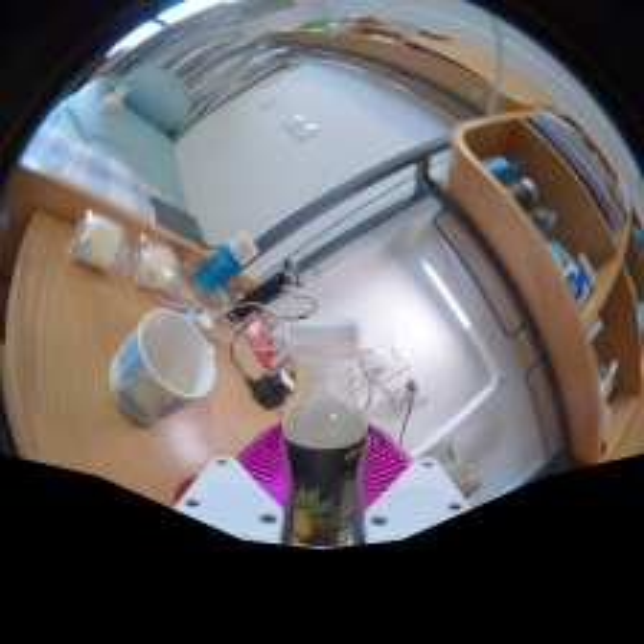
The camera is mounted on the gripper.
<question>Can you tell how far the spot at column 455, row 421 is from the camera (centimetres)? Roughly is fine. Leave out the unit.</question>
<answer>45</answer>
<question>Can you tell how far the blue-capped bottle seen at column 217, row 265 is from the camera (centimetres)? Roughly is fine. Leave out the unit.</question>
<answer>36</answer>
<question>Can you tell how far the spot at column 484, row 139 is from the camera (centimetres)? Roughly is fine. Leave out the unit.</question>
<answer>33</answer>
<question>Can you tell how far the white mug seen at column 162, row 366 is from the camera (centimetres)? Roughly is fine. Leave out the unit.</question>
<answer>21</answer>
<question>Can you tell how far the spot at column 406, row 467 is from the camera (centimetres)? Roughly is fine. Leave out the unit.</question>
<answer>9</answer>
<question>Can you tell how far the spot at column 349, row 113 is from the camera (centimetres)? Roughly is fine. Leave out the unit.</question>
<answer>68</answer>
